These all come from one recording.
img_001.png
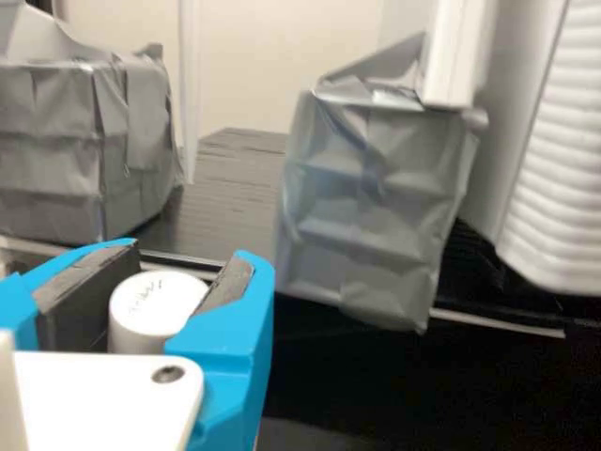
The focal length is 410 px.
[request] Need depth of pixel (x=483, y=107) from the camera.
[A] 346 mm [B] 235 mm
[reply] B
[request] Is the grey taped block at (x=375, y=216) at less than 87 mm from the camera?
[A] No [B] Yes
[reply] A
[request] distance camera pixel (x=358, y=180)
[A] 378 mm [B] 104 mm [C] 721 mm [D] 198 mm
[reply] D
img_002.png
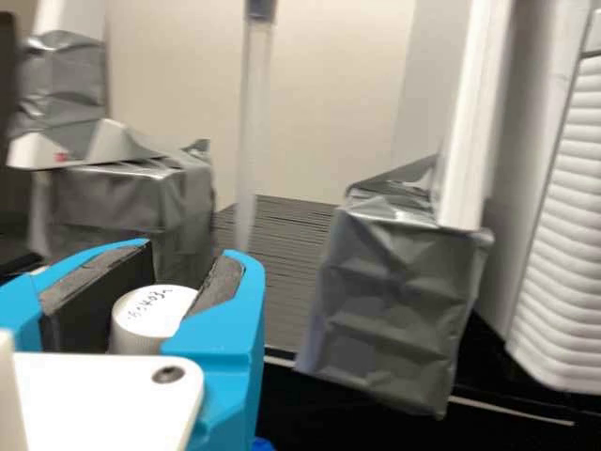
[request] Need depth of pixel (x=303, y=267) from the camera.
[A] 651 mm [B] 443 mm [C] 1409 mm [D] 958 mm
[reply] B
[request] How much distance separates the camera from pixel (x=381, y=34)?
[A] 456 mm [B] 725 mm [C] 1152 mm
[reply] B
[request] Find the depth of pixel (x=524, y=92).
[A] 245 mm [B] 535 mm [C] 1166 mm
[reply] A
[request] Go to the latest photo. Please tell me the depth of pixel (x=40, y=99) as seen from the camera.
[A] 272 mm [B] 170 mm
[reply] A
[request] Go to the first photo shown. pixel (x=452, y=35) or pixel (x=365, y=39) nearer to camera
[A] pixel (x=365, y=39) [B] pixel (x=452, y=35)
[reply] B
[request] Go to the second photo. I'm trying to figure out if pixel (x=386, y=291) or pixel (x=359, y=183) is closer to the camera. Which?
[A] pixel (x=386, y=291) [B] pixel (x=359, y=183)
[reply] A
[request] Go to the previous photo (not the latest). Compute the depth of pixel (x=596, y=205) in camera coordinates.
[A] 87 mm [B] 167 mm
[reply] B
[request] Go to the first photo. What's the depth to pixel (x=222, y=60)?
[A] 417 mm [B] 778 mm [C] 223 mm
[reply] B
